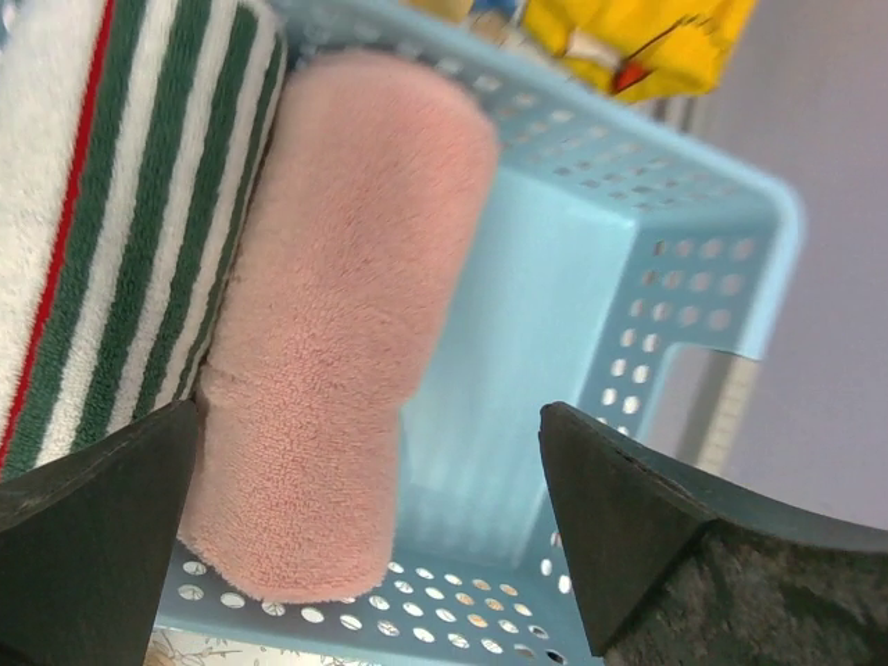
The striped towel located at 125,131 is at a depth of 7 inches.
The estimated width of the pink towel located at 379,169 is 3 inches.
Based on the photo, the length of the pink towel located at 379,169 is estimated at 7 inches.
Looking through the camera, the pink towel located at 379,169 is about 8 inches away.
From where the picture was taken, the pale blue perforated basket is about 12 inches away.
